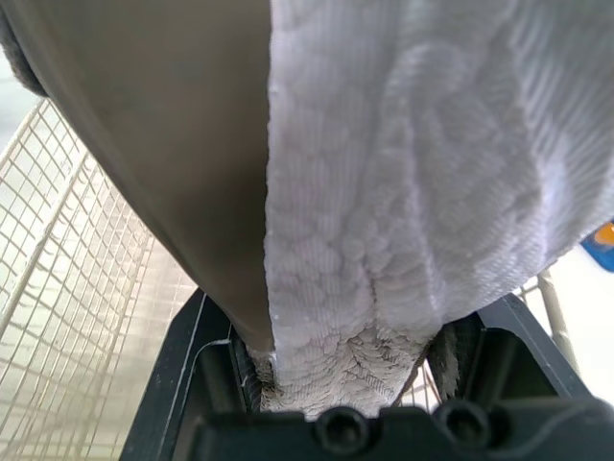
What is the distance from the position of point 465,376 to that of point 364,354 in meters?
0.02

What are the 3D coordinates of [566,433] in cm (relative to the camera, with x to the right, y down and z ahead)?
(3.6, 2.8, 5.1)

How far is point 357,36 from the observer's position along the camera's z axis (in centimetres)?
4.7

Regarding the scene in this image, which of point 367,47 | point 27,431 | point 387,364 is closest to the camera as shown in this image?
point 367,47

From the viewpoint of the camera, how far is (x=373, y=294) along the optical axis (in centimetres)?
6.1

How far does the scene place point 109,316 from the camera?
28.1cm

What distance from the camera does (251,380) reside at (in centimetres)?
7.5

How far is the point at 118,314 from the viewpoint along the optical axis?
28.3cm

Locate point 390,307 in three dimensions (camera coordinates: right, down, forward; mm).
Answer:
(14, 13, 63)

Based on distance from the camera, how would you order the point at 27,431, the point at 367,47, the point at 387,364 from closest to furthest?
1. the point at 367,47
2. the point at 387,364
3. the point at 27,431

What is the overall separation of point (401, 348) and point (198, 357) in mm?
39

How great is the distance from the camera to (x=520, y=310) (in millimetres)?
69

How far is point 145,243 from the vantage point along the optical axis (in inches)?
12.32

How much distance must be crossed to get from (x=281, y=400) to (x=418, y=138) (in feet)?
0.21

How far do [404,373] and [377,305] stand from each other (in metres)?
0.03

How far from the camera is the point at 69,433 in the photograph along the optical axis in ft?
0.80

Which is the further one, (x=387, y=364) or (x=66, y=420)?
(x=66, y=420)

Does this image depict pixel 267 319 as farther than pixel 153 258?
No

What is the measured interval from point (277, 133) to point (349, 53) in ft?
0.05

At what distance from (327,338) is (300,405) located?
0.102 ft

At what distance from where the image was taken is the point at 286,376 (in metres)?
0.07

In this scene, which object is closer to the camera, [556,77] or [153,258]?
[556,77]

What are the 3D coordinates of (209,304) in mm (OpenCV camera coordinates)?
(-19, 14, 74)
